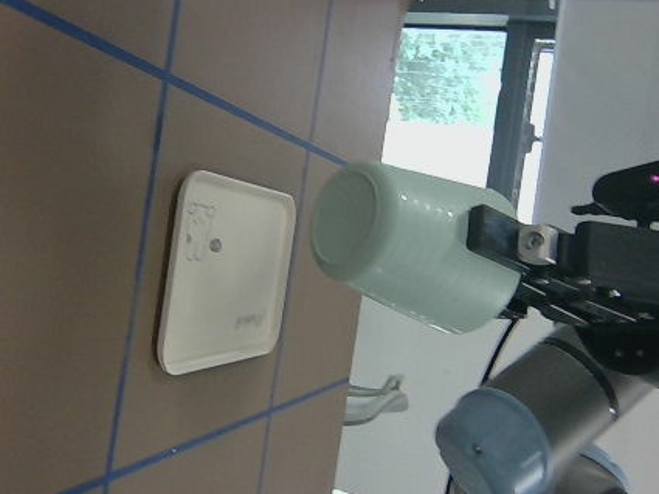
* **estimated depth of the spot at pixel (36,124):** 536 mm
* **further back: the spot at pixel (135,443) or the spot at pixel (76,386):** the spot at pixel (135,443)
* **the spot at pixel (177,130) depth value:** 725 mm
